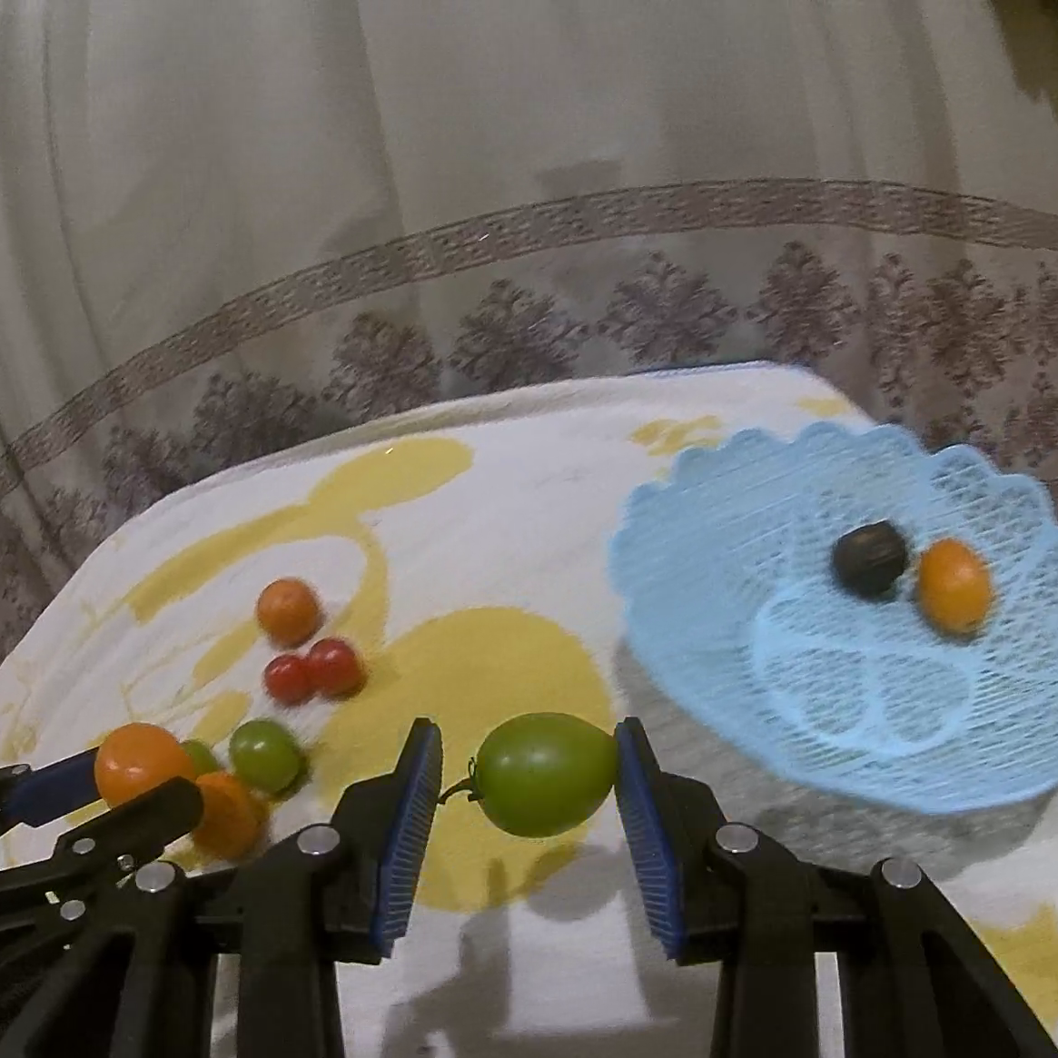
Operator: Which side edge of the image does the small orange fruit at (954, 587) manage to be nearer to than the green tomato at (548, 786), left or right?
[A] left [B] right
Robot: B
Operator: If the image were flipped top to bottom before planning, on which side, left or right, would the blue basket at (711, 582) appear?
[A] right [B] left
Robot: A
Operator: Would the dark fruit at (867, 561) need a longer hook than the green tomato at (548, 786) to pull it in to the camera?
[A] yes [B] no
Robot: A
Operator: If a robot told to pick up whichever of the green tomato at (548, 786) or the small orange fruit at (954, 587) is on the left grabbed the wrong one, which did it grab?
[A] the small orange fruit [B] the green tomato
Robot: A
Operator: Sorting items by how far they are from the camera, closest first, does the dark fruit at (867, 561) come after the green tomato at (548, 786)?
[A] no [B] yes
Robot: B
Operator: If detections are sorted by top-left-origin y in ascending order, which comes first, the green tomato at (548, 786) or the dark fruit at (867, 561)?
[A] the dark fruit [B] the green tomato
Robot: A
